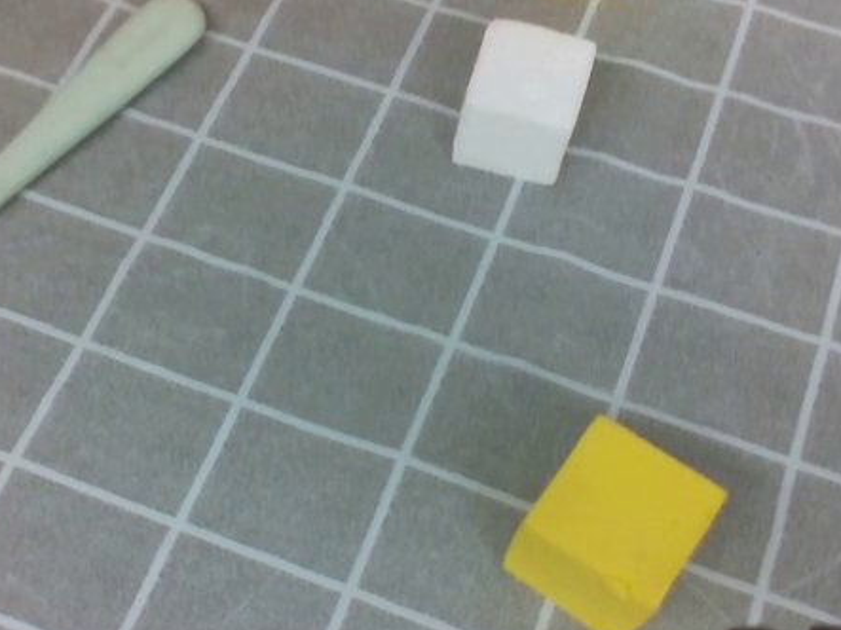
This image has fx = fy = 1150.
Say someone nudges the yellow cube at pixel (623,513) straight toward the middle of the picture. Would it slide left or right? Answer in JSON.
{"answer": "left"}
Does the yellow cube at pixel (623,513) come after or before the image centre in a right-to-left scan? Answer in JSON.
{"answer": "before"}
